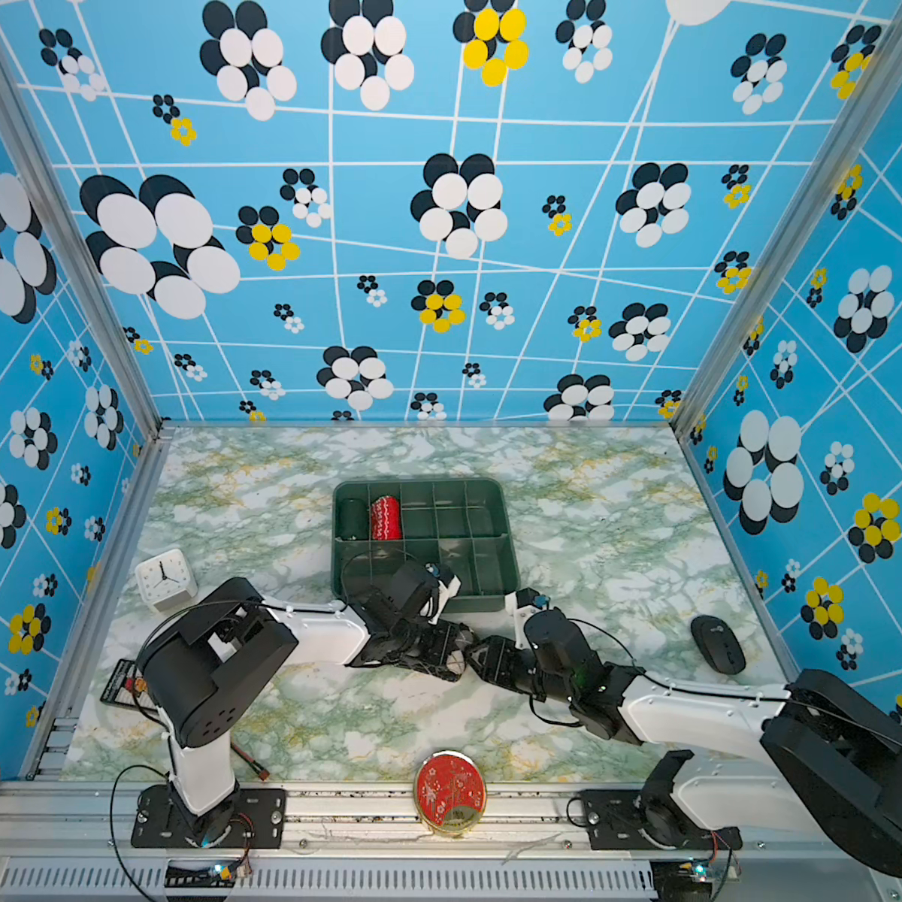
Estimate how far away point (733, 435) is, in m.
1.085
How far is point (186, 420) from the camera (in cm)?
126.5
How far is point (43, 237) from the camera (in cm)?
88.0
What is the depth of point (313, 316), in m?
1.072
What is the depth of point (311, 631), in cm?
56.2
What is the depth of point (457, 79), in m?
0.776
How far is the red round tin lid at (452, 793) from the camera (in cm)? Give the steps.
Opposite edges: (416, 793), (488, 793)
Physical size ≈ 9.7 cm
Size in pixels = 488 - 416 = 72 px
Focal length ≈ 550 px
Depth = focal length · physical size / size in pixels = 550 · 9.7 / 72 = 74.1 cm
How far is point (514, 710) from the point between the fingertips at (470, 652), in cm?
10.6
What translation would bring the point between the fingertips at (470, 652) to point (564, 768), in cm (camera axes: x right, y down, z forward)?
12.3, 13.9, -8.2
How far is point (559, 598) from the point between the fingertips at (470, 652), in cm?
20.4
